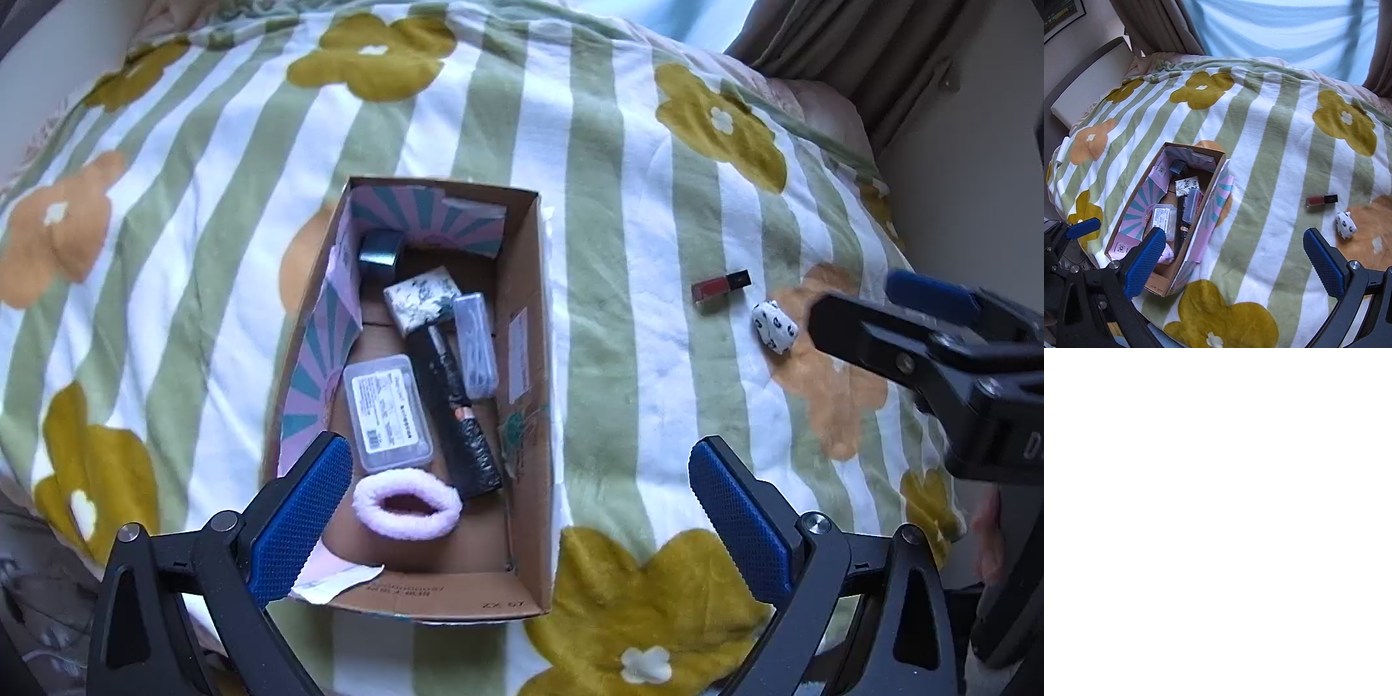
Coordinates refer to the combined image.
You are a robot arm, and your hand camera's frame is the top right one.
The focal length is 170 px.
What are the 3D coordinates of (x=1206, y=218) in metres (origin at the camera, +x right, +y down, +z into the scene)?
(-0.024, 0.092, 0.330)

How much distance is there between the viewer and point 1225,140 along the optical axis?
487 millimetres

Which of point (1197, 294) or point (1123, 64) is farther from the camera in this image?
point (1123, 64)

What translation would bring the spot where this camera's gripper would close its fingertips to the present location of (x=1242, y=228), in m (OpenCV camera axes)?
(0.043, 0.083, 0.235)

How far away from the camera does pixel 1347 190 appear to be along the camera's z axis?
1.079 ft

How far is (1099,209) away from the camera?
0.453m

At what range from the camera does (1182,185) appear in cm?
41.6

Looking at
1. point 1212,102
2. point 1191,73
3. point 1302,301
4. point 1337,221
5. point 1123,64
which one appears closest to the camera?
point 1302,301

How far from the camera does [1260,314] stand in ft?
0.763

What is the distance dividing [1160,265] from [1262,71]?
2.490 ft

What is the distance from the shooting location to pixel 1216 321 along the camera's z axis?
0.800ft

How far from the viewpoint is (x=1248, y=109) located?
48.8 centimetres

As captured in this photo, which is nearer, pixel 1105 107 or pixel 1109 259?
pixel 1109 259

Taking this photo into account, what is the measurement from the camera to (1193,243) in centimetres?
27.4

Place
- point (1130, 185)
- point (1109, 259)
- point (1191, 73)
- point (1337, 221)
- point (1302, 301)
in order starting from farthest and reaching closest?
point (1191, 73)
point (1130, 185)
point (1337, 221)
point (1109, 259)
point (1302, 301)

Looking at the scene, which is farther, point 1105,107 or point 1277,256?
point 1105,107

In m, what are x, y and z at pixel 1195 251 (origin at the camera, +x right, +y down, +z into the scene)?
(-0.047, 0.149, 0.292)

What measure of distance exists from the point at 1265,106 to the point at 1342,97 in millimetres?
326

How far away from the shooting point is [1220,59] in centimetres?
68.3

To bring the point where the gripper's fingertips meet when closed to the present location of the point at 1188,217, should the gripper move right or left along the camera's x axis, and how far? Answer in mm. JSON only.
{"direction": "left", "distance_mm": 78}

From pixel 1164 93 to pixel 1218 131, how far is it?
15.28 inches

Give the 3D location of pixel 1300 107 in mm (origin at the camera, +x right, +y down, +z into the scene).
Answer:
(272, -232, 472)

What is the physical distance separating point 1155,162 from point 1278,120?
359 millimetres

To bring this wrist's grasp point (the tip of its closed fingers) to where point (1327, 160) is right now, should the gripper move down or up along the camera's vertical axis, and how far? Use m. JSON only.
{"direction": "up", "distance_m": 0.082}

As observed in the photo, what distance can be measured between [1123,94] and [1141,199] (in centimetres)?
74.9

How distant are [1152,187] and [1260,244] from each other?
29.0cm

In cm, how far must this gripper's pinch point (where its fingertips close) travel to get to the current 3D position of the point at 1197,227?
17.3
